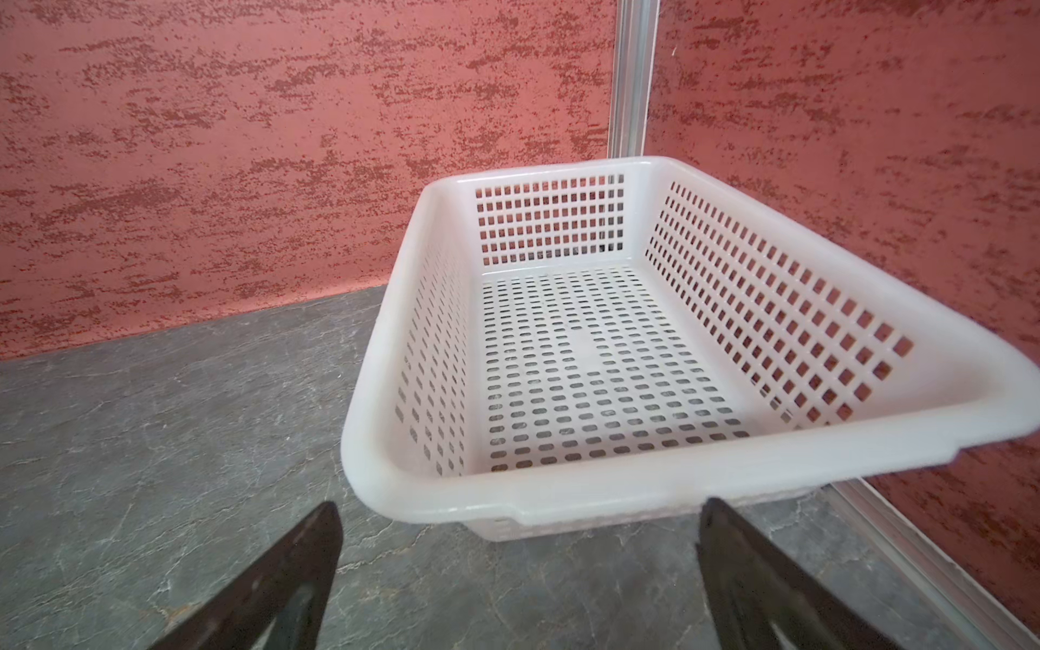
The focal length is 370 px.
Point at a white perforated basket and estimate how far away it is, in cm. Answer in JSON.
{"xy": [562, 494], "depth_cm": 11.2}
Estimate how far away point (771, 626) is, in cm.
6.6
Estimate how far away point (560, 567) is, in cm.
19.1
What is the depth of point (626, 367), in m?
0.292
